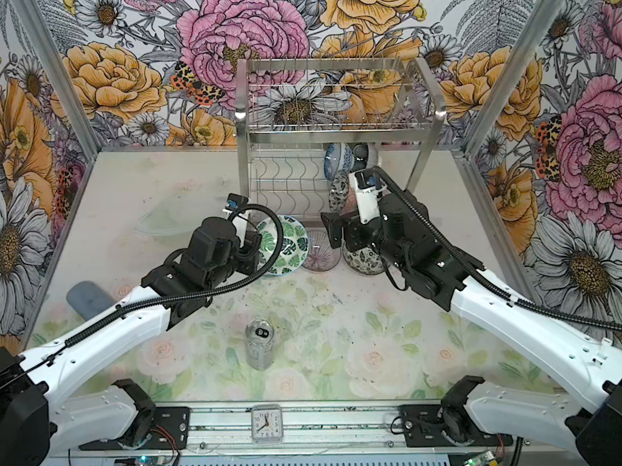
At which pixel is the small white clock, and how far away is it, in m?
(266, 421), 0.743 m
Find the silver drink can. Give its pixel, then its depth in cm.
(259, 332), 72.8 cm
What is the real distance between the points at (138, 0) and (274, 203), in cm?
58.6
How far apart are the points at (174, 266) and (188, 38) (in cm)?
61.0
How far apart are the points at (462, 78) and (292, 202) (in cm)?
58.4
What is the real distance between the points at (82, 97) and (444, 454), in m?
1.193
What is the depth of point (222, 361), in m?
0.834
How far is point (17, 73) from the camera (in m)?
0.887
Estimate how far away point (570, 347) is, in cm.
44.7
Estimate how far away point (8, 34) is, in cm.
85.5
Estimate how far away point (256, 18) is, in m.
0.955
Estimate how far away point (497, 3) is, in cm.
93.5
